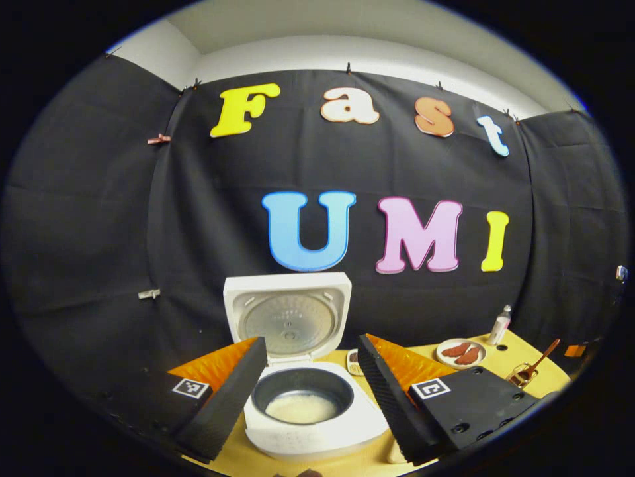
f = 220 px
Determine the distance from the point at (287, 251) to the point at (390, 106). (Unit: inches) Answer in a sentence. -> In the real scene, the point at (287, 251) and the point at (390, 106) are separated by 32.4 in, point to point.
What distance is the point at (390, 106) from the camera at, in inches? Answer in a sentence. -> The point at (390, 106) has a depth from the camera of 28.1 in.
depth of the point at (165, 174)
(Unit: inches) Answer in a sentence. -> The distance between the lens and the point at (165, 174) is 26.9 in.
